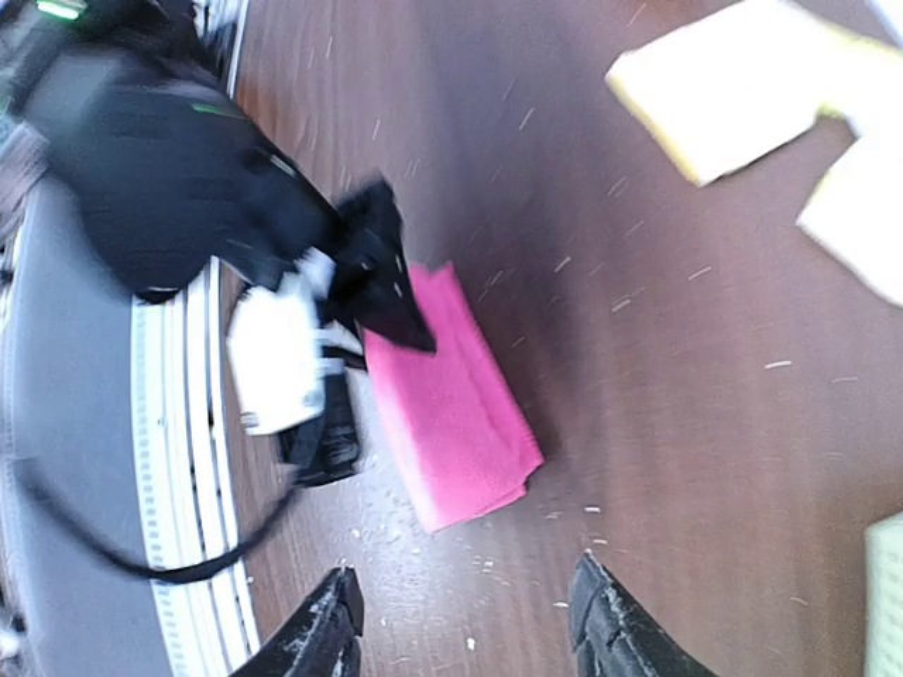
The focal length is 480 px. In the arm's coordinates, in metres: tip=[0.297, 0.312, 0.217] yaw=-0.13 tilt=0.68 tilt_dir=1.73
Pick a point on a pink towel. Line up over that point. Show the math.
Pink towel: pixel (466, 447)
Where the gripper would land: (541, 494)
Gap right in the image: about -0.042 m
Gap up in the image: about 0.032 m
Image right, in the arm's axes = (cos(yaw), sin(yaw)) = (cos(-0.13), sin(-0.13)) = (0.992, -0.130)
Image up, in the arm's axes = (-sin(yaw), cos(yaw)) = (0.130, 0.992)
Move = gap right * image right + gap up * image up = -0.042 * (0.992, -0.130) + 0.032 * (0.130, 0.992) = (-0.038, 0.037) m
Target = tip + move = (0.297, 0.312) + (-0.038, 0.037) = (0.259, 0.349) m
Distance to move = sqrt((-0.038)^2 + 0.037^2) = 0.053 m
Lined up already (within 0.02 m)? 0.053 >= 0.02, so no
